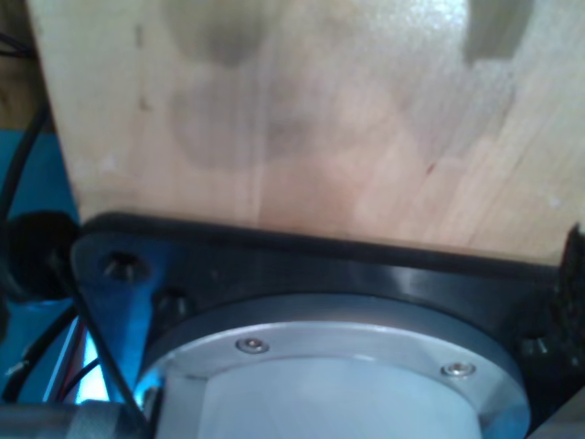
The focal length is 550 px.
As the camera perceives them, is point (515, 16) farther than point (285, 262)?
No

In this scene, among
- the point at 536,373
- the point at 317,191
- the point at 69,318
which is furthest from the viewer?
the point at 69,318

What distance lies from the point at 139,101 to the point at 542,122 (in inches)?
3.03

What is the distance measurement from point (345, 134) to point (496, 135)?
29mm

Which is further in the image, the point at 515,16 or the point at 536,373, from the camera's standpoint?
the point at 536,373

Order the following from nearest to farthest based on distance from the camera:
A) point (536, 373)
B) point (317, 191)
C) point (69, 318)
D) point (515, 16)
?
point (515, 16) → point (317, 191) → point (536, 373) → point (69, 318)

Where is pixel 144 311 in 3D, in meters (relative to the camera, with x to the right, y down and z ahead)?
(-0.040, 0.024, 0.152)

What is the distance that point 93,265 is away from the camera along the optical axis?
13.9cm

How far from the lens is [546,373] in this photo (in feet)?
0.53

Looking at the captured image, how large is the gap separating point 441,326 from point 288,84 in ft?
0.23

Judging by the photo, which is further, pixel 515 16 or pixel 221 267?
pixel 221 267

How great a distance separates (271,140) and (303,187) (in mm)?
15

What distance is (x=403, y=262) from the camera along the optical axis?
13.3 cm

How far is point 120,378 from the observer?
0.14m

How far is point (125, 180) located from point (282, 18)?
0.05 meters

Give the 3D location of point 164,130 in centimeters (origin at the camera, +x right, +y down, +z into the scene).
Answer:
(-2.5, -1.9, 11.3)

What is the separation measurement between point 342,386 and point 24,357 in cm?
13.7

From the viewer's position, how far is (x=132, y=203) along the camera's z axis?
13.0cm

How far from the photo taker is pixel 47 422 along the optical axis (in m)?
0.15

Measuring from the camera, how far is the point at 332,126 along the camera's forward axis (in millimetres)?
110

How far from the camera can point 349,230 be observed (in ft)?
0.43

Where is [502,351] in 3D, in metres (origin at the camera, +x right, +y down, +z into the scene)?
(0.056, 0.034, 0.148)

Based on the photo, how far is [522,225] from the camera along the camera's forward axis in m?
0.13
